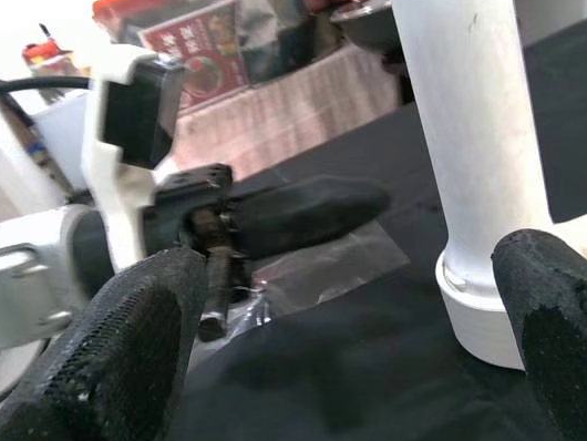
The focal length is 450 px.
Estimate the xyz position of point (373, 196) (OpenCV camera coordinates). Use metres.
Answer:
(0.038, -0.011, 0.210)

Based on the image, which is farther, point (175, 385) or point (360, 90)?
point (360, 90)

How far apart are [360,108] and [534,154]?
3.316ft

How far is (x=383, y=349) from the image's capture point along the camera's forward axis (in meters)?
0.22

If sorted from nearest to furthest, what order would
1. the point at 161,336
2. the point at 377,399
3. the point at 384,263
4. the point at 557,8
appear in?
the point at 161,336, the point at 377,399, the point at 384,263, the point at 557,8

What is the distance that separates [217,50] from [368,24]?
0.35 m

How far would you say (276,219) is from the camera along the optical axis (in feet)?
0.69

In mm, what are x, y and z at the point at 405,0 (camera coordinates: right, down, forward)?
(33, -65, 128)

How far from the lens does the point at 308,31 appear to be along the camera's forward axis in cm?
103.7

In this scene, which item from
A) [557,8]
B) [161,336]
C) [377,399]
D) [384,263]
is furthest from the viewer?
[557,8]

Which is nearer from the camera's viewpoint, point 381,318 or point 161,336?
point 161,336

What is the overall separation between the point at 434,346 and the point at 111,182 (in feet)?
0.52

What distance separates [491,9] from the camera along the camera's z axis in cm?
12.4

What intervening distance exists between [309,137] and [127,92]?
3.101 feet

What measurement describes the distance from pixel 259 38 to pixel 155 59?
90.7 cm

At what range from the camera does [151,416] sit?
0.238 ft

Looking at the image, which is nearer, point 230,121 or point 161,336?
point 161,336

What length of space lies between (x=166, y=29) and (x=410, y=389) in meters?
0.97

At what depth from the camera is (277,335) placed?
25.9 centimetres

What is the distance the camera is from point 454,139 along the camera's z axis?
0.469ft

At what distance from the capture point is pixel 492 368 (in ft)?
0.61

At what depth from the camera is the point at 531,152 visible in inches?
5.55

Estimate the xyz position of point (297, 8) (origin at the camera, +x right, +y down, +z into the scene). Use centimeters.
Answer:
(0.9, -48.7, 101.5)
